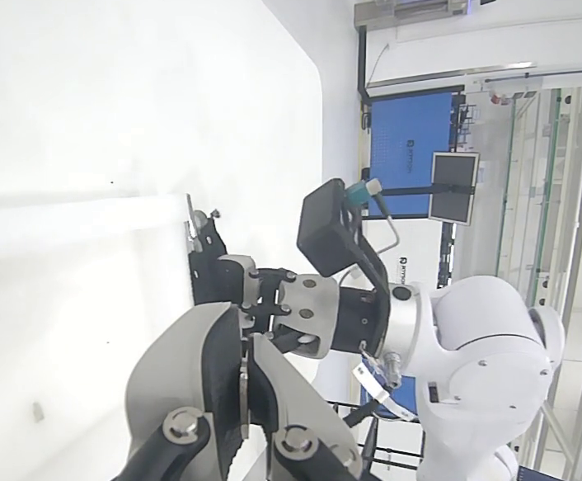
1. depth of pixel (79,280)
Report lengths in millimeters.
Estimated at 228 millimeters.
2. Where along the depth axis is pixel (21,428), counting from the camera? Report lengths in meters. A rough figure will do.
Maybe 0.18 meters.
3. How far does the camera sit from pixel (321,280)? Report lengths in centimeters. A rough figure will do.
It's about 35 centimeters away.
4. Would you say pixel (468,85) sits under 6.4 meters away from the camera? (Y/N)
Y
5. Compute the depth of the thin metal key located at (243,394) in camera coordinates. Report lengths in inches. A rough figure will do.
I'd estimate 5 inches.
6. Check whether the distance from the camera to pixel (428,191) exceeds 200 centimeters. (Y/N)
Y
